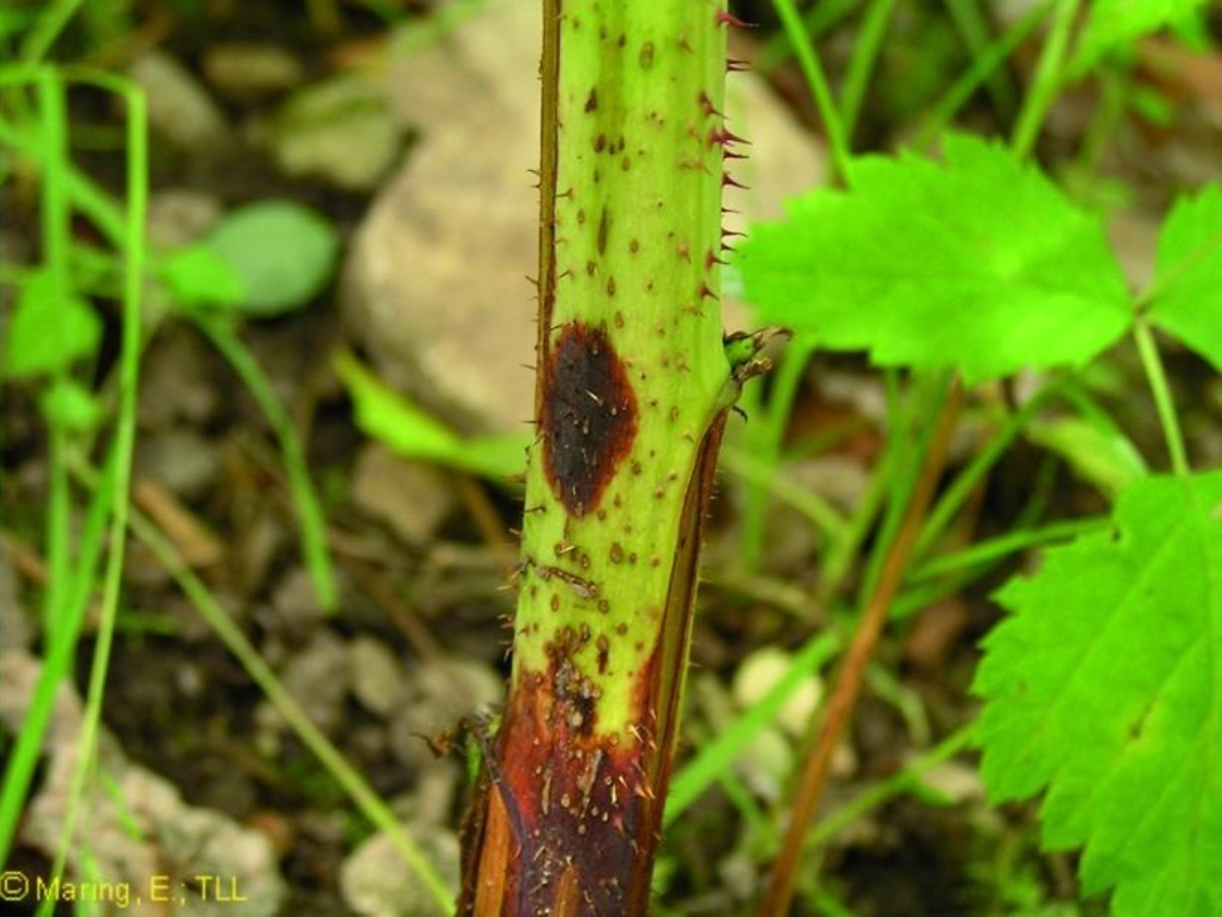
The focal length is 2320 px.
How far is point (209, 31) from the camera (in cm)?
25.0
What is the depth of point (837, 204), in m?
0.17
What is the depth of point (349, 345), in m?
0.23
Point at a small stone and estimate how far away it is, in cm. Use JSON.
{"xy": [337, 135], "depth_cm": 24.3}
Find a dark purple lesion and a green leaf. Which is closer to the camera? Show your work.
Dark purple lesion: at (586, 415), depth ≈ 14.2 cm
Green leaf: at (941, 265), depth ≈ 16.7 cm
Compare the depths: 14.2 < 16.7
Answer: dark purple lesion
